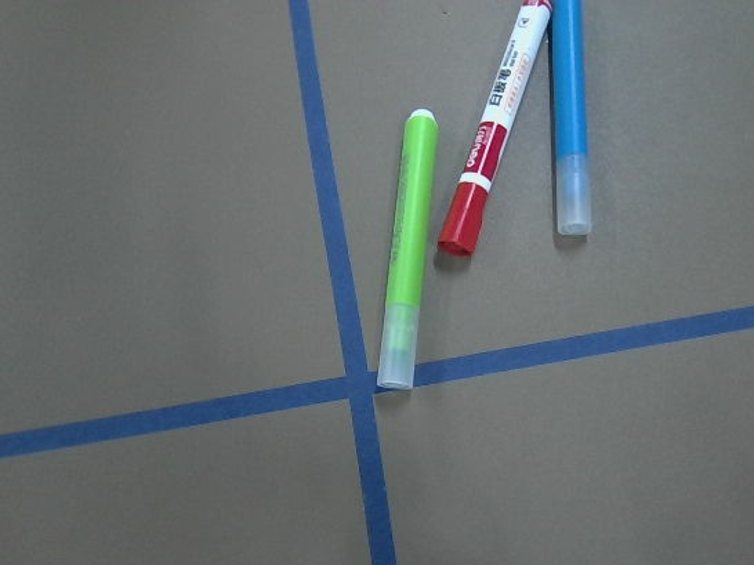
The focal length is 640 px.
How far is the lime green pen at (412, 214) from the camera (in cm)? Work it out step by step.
Real size ≈ 13.3 cm
Edge pixels: (394, 388), (423, 109)
Apparent size = √((423 - 394)² + (388 - 109)²) = 281 px
Depth = focal length × real size / apparent size = 640 × 13.3 / 281 = 30.3 cm
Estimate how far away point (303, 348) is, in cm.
28.5
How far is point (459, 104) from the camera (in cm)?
31.8
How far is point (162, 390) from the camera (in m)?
0.279
